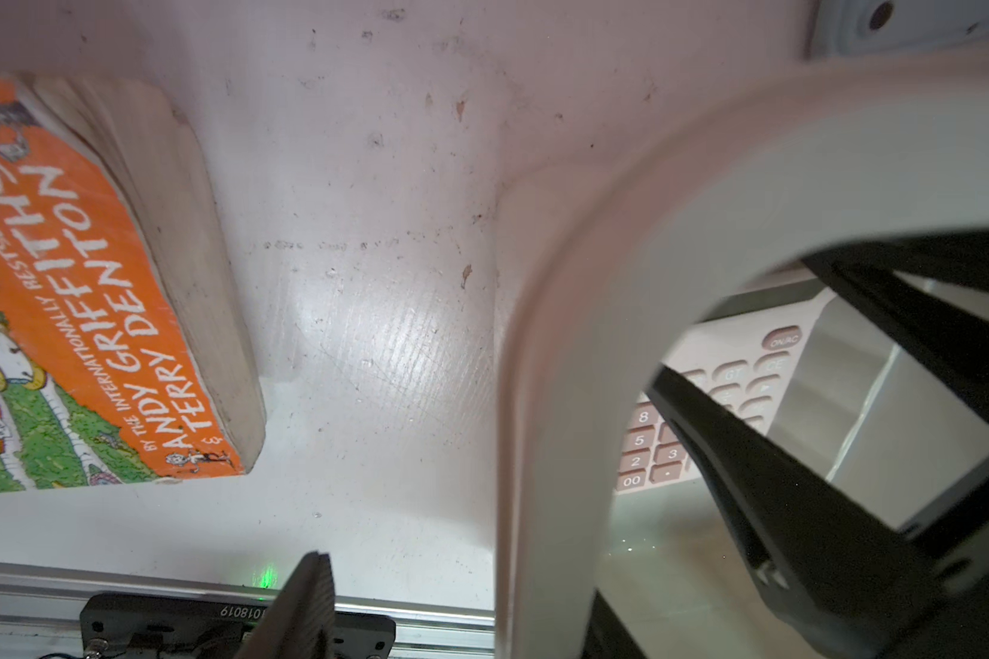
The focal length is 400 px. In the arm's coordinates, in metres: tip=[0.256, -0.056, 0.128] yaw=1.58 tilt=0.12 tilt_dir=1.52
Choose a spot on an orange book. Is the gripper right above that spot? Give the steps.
Orange book: pixel (40, 279)
Spot straight below the gripper: (431, 345)
Gap right in the image: about -0.110 m
Gap up in the image: about 0.055 m
Image right, in the arm's axes = (cos(yaw), sin(yaw)) = (cos(1.58), sin(1.58)) = (-0.009, 1.000)
Image up, in the arm's axes = (-sin(yaw), cos(yaw)) = (-1.000, -0.009)
Move = gap right * image right + gap up * image up = -0.110 * (-0.009, 1.000) + 0.055 * (-1.000, -0.009) = (-0.054, -0.110) m
Target = tip + move = (0.256, -0.056) + (-0.054, -0.110) = (0.202, -0.166) m
Length of the move = sqrt((-0.054)^2 + (-0.110)^2) = 0.123 m
Lined up (within 0.02 m)? 0.123 >= 0.02, so no
